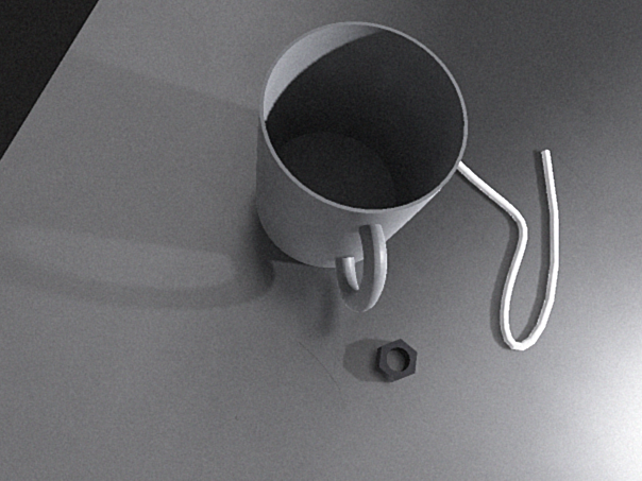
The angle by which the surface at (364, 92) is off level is 87°.
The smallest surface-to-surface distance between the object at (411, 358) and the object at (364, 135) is 3.1 cm.
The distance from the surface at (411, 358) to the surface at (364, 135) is 12.7 cm.
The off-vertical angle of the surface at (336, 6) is 90°.
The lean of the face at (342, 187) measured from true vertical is 90°.
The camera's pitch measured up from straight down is 19°.
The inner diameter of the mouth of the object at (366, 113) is 8.7 cm.
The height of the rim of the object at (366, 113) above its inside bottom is 10.0 cm.
